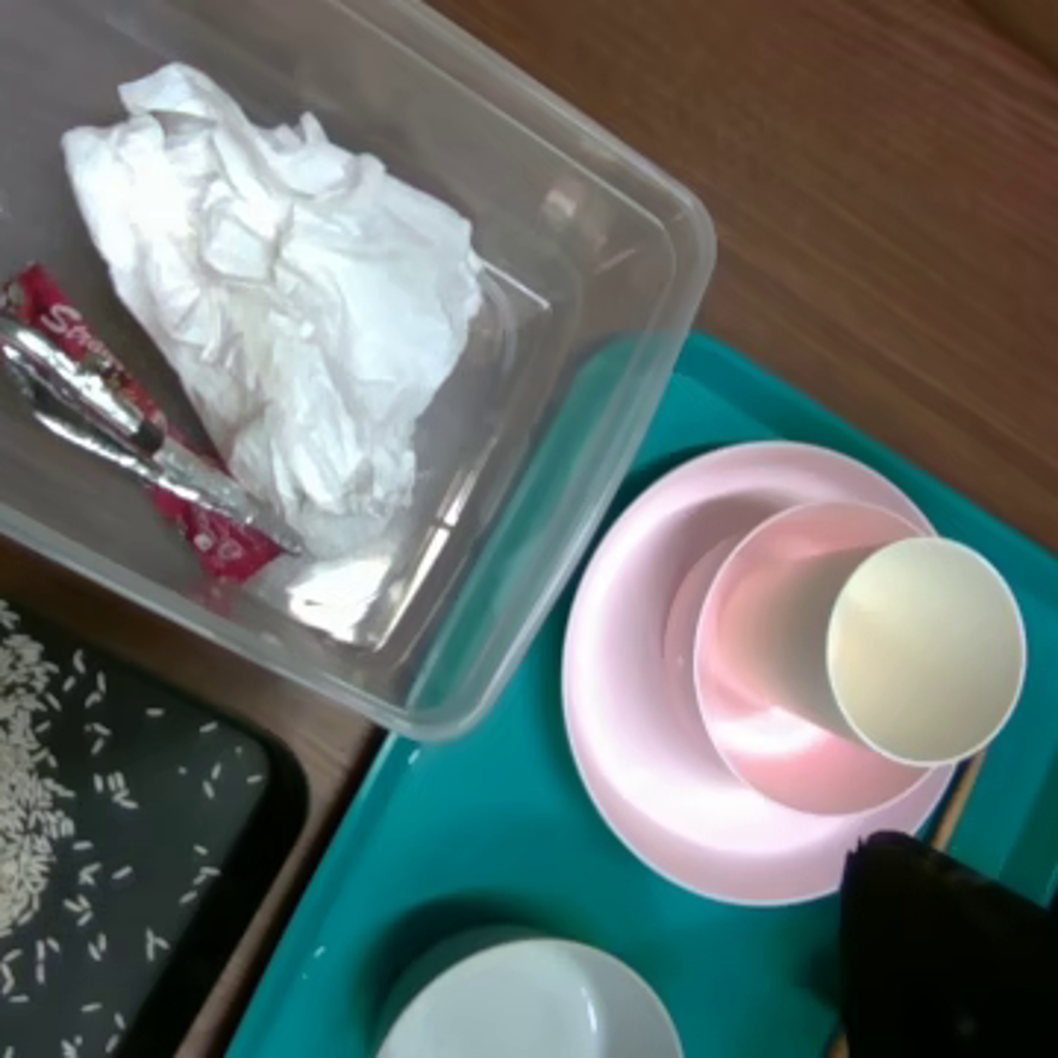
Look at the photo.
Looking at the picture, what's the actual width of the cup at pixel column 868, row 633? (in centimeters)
7.2cm
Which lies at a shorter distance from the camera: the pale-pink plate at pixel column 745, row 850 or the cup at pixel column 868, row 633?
the cup
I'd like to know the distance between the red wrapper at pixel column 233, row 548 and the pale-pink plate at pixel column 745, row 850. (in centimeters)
24.5cm
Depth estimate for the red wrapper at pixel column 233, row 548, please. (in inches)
13.5in
